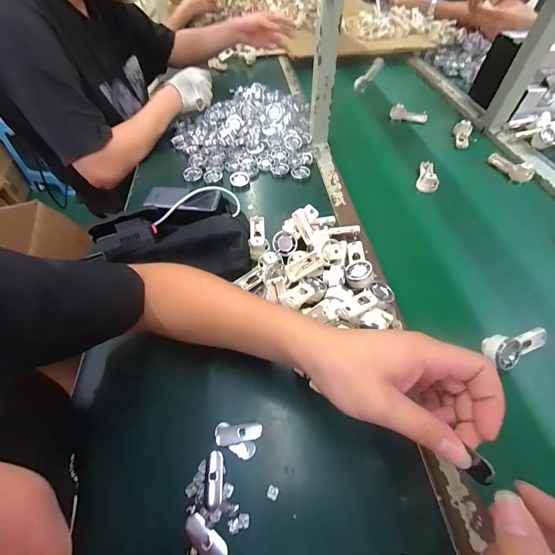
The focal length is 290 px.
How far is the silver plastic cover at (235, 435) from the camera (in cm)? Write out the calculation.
Endpoints: (215, 439), (262, 428)
Actual span ≈ 5.5 cm
Span in the image = √((262 − 215)² + (439 − 428)²) = 48 px
Distance from the camera = focal length × actual span ÷ span in the image = 290 × 5.5 ÷ 48 = 33.2 cm
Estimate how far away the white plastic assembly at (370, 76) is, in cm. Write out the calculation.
Endpoints: (382, 58), (355, 91)
Actual span ≈ 12.2 cm
Span in the image = √((382 − 355)² + (91 − 58)²) = 43 px
Distance from the camera = focal length × actual span ÷ span in the image = 290 × 12.2 ÷ 43 = 82.3 cm
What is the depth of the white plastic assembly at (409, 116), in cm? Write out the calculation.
Endpoints: (389, 111), (427, 116)
Actual span ≈ 10.1 cm
Span in the image = √((427 − 389)² + (116 − 111)²) = 38 px
Distance from the camera = focal length × actual span ÷ span in the image = 290 × 10.1 ÷ 38 = 77.1 cm
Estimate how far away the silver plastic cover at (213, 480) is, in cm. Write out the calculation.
Endpoints: (215, 449), (212, 511)
Actual span ≈ 6.5 cm
Span in the image = √((215 − 212)² + (511 − 449)²) = 62 px
Distance from the camera = focal length × actual span ÷ span in the image = 290 × 6.5 ÷ 62 = 30.4 cm
